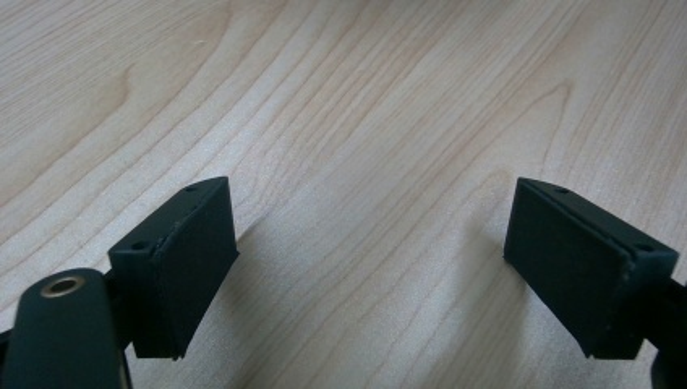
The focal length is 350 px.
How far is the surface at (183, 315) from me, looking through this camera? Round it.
0.07 meters

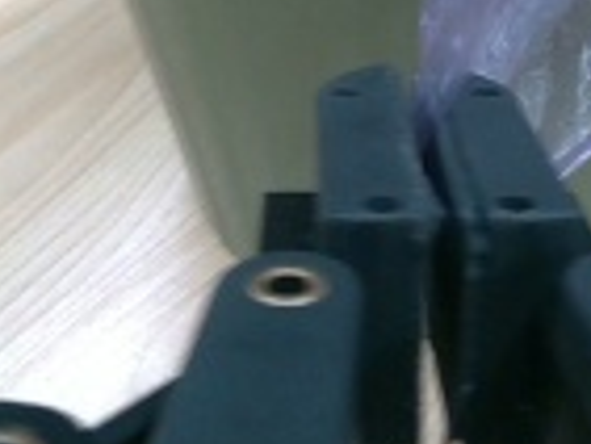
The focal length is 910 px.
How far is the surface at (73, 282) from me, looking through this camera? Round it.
0.27 meters

